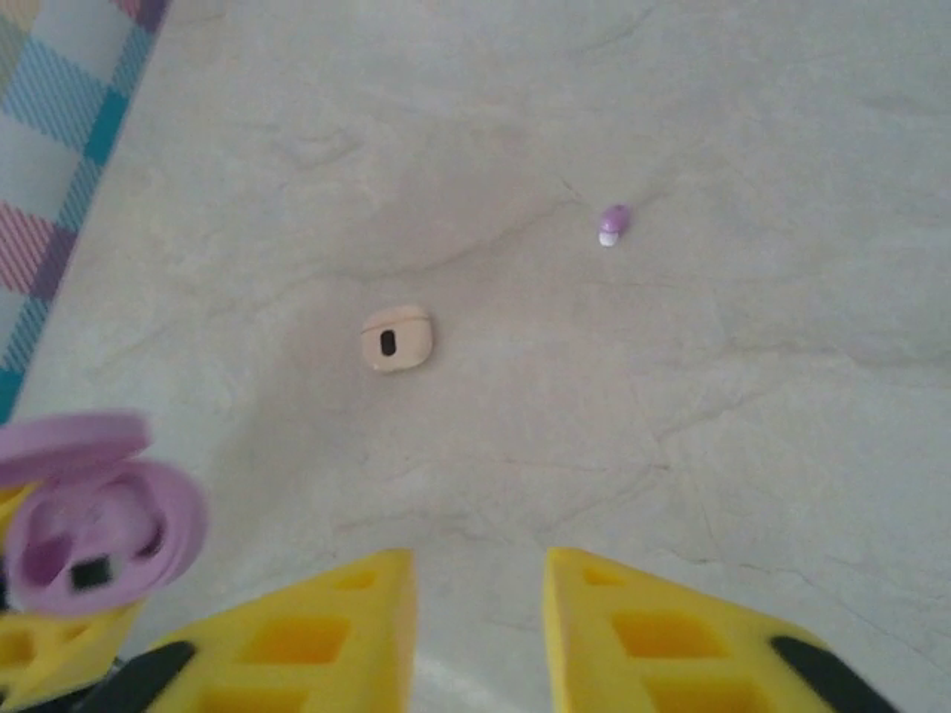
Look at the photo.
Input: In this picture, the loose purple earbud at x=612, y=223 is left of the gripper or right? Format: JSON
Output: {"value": "right"}
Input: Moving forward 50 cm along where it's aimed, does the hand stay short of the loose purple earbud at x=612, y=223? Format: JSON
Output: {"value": false}
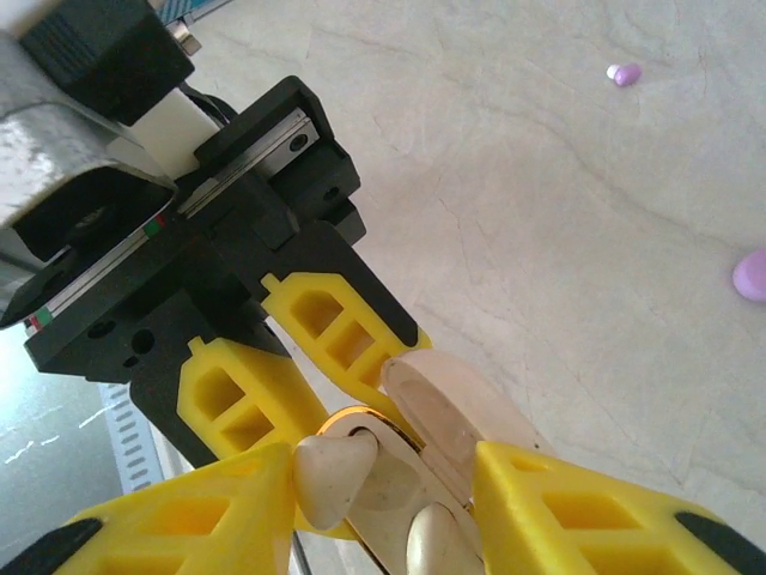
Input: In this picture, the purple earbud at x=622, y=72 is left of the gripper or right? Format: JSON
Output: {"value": "right"}
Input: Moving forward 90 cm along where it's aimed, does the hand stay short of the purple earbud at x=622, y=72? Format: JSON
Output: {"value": false}
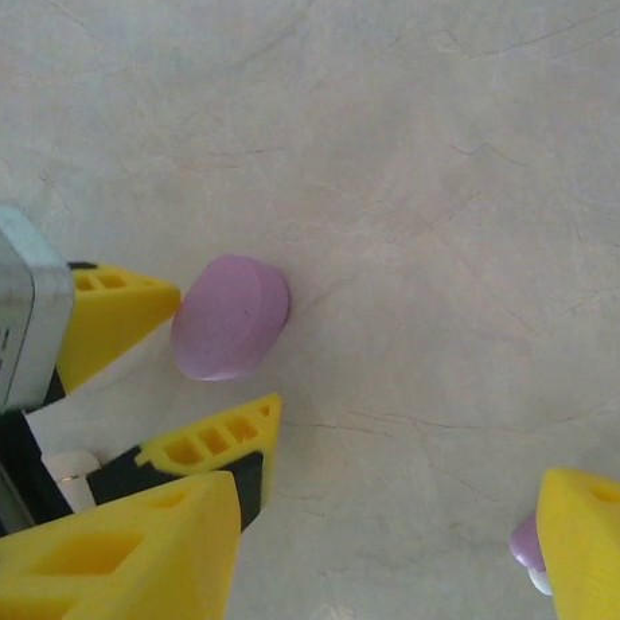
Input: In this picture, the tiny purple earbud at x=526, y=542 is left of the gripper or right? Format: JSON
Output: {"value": "right"}
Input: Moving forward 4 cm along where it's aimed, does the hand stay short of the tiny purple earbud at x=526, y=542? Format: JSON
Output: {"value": true}
